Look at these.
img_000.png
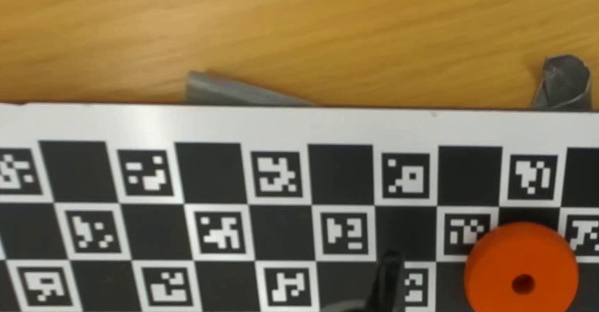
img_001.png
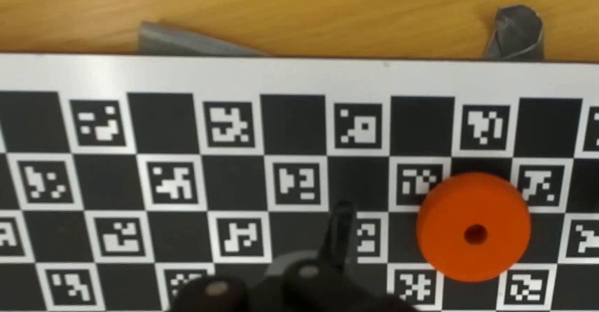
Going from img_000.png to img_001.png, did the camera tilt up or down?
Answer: down
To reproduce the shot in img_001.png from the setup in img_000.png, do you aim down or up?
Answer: down
